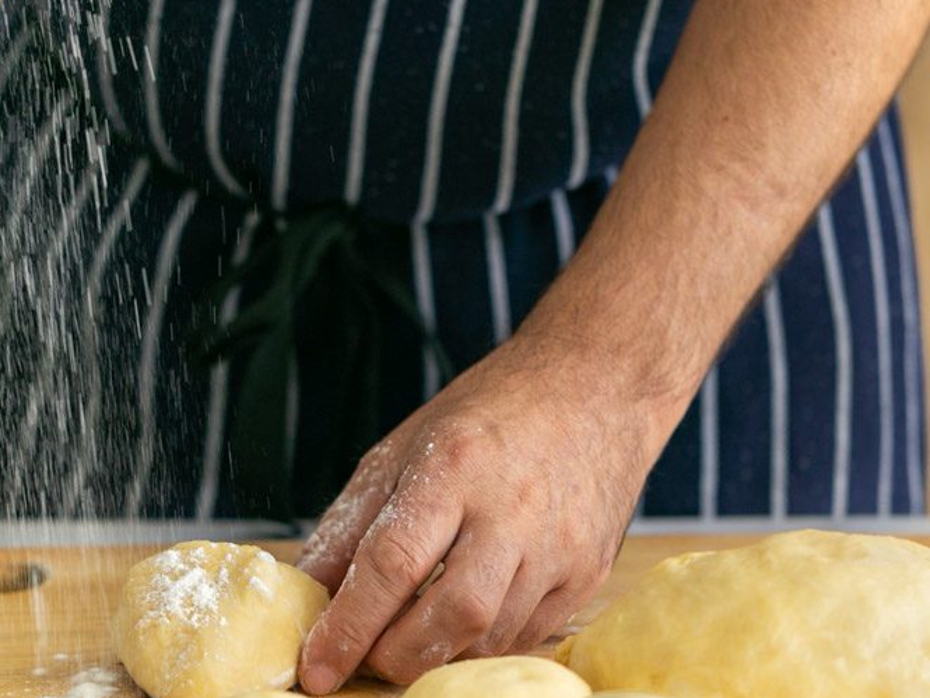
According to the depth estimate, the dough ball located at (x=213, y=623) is 89.9 cm from the camera.
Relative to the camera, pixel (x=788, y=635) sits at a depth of 86.6 cm.
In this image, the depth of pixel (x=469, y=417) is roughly 91.5 cm.
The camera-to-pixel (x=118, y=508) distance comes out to 111.5 cm.
